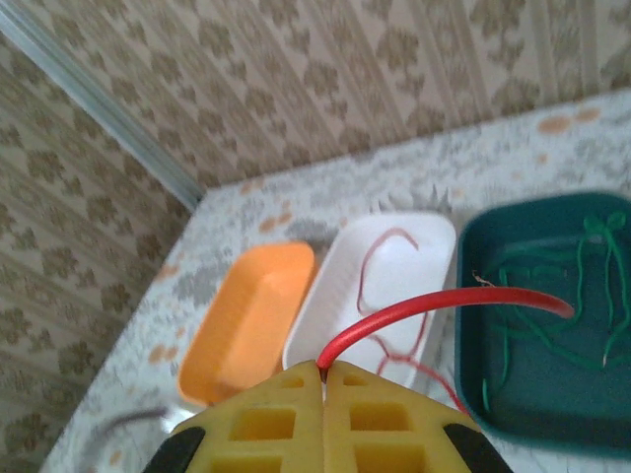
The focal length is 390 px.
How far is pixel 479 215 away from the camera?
0.43 meters

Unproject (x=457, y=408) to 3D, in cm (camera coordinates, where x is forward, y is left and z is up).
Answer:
(37.3, -13.6, -16.8)

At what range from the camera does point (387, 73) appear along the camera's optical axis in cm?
61.8

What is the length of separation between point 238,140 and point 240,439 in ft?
2.71

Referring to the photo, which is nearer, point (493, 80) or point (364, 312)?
point (364, 312)

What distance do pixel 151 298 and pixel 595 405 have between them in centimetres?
75.2

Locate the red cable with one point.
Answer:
[444, 301]

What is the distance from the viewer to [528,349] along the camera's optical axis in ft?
1.23

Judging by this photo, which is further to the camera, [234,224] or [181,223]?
[181,223]

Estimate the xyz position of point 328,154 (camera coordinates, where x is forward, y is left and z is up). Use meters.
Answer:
(0.792, -0.021, 0.169)

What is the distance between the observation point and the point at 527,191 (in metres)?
0.49

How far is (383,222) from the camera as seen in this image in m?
0.52

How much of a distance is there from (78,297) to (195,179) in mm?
386

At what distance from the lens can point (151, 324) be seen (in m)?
0.74

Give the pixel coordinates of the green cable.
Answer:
[505, 335]

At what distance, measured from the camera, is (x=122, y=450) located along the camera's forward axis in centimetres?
56.8

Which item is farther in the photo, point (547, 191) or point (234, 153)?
point (234, 153)

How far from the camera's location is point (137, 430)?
0.58 meters

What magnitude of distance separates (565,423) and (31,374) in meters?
0.84
